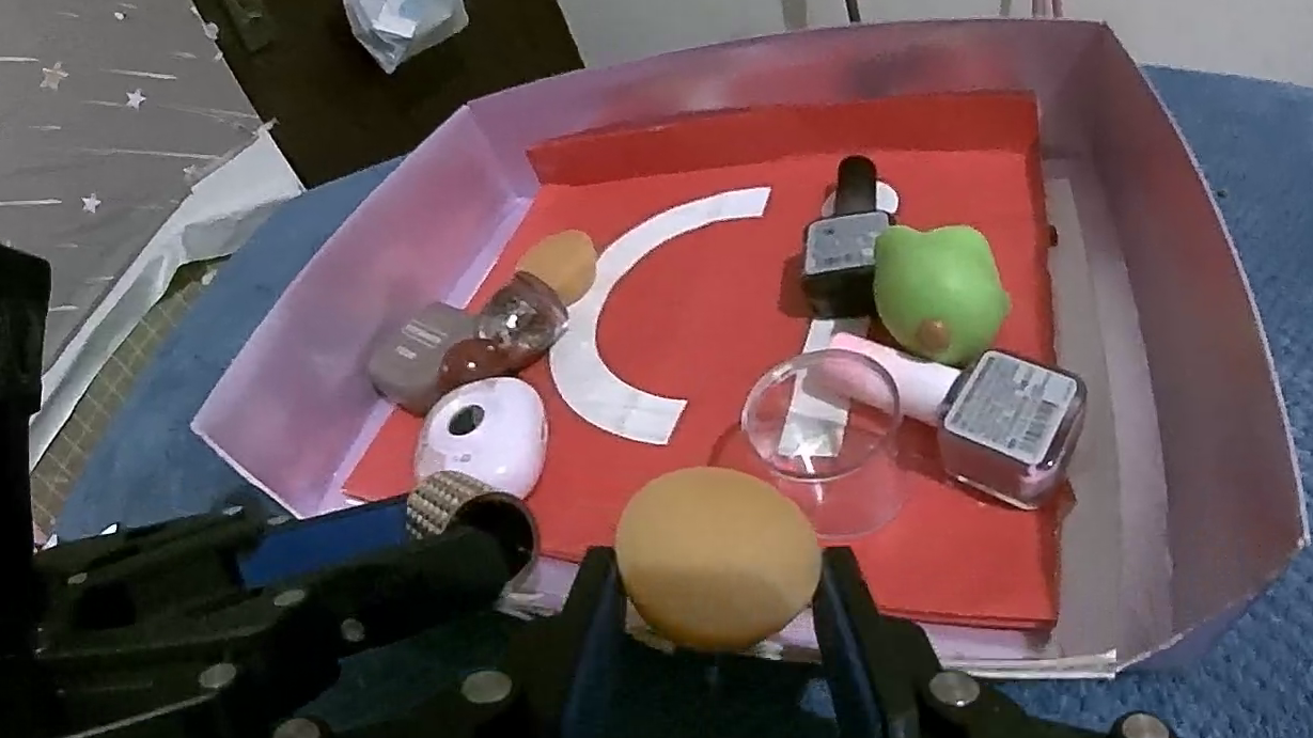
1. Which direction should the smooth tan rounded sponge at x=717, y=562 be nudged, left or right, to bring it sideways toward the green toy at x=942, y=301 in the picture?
right
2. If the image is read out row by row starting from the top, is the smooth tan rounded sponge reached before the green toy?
no
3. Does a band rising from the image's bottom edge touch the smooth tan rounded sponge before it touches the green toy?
yes
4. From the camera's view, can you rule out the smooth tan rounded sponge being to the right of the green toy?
yes
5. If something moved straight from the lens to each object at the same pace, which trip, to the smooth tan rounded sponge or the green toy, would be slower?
the green toy
